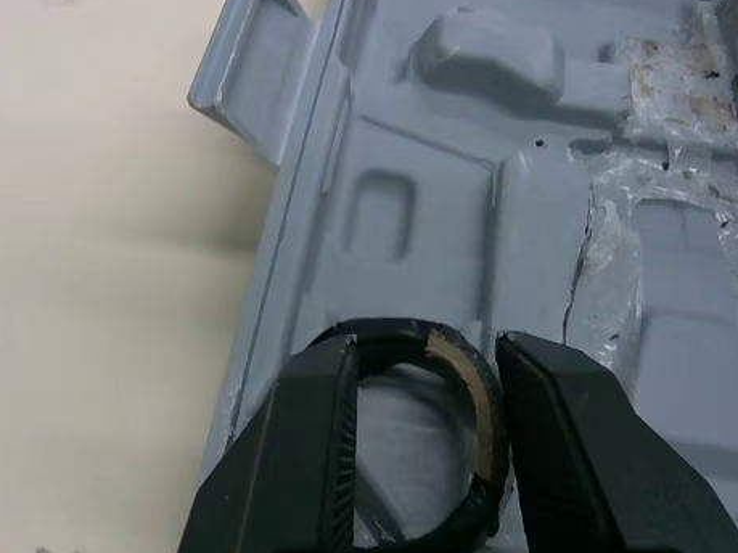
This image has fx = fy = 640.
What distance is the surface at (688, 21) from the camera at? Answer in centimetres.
16.7 cm
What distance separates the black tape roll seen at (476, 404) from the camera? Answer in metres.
0.103 m
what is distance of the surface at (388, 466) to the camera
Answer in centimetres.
10.7 cm
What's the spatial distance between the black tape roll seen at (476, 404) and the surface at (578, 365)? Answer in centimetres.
2.7 cm
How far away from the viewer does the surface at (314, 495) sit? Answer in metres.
0.063 m
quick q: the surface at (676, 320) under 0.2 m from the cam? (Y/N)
Y
